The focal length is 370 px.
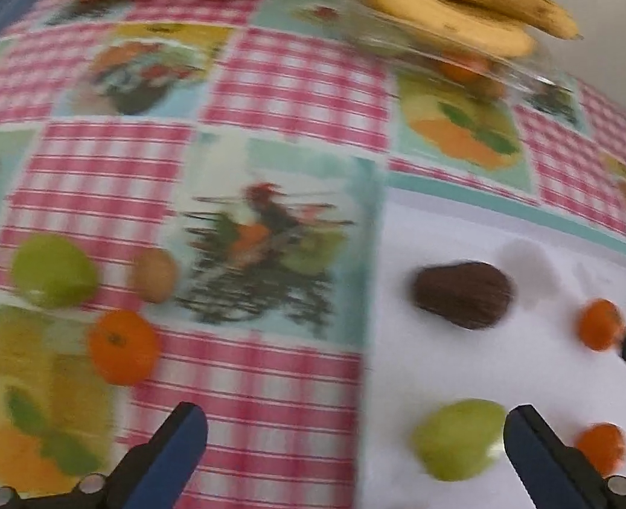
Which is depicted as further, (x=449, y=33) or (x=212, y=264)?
(x=449, y=33)

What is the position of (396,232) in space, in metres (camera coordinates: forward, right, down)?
(0.210, 0.048, -0.013)

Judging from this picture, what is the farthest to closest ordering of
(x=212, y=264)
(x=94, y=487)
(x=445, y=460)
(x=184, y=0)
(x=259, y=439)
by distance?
(x=184, y=0) > (x=212, y=264) > (x=259, y=439) > (x=445, y=460) > (x=94, y=487)

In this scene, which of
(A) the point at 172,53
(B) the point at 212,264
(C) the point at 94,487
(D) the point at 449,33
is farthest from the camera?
(A) the point at 172,53

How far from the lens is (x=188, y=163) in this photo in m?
0.213

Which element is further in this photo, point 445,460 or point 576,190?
point 576,190

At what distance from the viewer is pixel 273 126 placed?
9.00 inches

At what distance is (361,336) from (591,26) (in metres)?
0.456

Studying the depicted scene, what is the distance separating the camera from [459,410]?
0.504 ft

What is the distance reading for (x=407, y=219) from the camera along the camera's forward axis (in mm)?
213

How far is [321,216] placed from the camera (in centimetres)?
21.4

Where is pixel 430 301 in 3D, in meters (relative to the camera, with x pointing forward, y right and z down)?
(0.185, 0.061, 0.024)

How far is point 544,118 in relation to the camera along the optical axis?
299mm

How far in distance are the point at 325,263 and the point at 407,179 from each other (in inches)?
2.55

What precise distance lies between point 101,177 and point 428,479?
26.0 centimetres

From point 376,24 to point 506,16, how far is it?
0.421 ft

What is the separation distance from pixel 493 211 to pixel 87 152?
265 millimetres

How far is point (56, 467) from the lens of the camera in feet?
0.456

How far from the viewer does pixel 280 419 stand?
0.170 metres

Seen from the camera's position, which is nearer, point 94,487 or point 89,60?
point 94,487

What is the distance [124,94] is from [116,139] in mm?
43

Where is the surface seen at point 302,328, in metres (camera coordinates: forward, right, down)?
(0.189, -0.006, 0.038)

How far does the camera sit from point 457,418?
149mm
